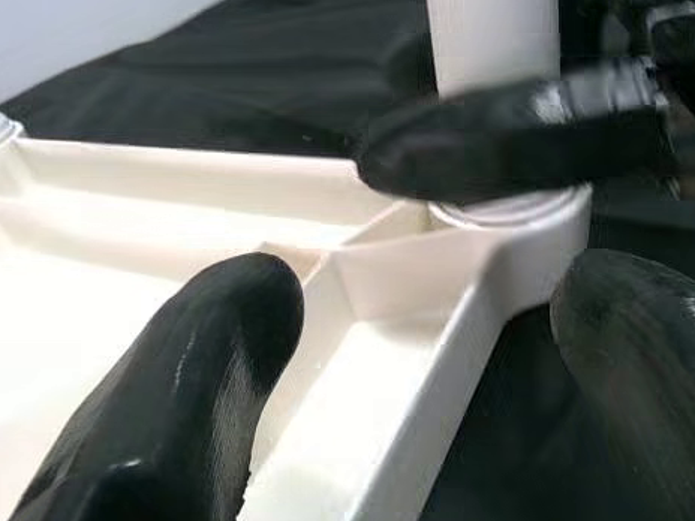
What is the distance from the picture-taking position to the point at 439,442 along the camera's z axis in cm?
15.9

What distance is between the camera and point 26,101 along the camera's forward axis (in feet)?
1.627

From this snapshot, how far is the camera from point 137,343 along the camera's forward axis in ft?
0.238

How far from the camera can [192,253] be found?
9.71 inches

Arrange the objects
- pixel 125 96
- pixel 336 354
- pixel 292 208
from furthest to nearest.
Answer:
1. pixel 125 96
2. pixel 292 208
3. pixel 336 354

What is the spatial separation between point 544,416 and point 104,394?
0.127 meters

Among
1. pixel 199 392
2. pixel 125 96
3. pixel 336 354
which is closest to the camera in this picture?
pixel 199 392

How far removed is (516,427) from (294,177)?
0.438 feet

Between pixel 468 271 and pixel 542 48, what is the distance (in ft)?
0.222

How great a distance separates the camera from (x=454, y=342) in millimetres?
161

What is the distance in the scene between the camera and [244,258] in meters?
0.095

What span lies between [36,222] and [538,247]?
238 millimetres

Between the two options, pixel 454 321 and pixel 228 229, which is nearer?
pixel 454 321

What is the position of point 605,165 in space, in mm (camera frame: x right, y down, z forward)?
(66, -24, 152)

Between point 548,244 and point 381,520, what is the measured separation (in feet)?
0.308

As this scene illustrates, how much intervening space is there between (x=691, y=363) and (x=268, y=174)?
0.208m

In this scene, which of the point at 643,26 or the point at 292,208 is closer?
the point at 643,26

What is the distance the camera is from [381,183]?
0.173 metres

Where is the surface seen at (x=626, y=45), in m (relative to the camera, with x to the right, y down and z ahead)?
(0.077, -0.059, 0.163)

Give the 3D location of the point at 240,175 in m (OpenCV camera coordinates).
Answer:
(-0.045, -0.036, 0.262)

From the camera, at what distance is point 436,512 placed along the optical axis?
151mm

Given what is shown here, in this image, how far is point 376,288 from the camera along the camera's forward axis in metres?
0.201

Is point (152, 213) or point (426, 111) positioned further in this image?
point (152, 213)
